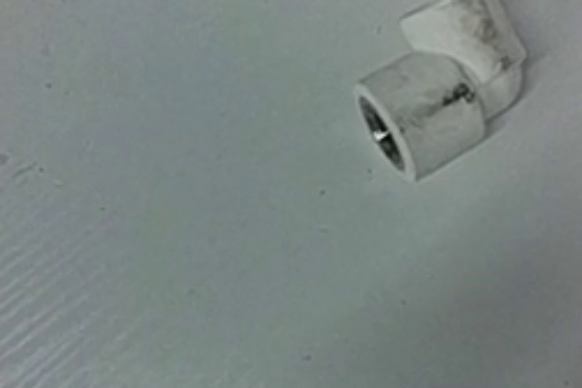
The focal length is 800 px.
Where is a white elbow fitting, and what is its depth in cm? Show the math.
Position in the image: (430, 105)
Endpoints: (405, 16), (479, 139)
Apparent size = sqrt((479 - 405)**2 + (139 - 16)**2) = 144 px
Real size ~ 4.6 cm
Distance from the camera = focal length * real size / apparent size = 800 * 4.6 / 144 = 25.6 cm
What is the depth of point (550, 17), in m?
0.285
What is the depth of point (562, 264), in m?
0.270
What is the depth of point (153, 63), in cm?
28.2
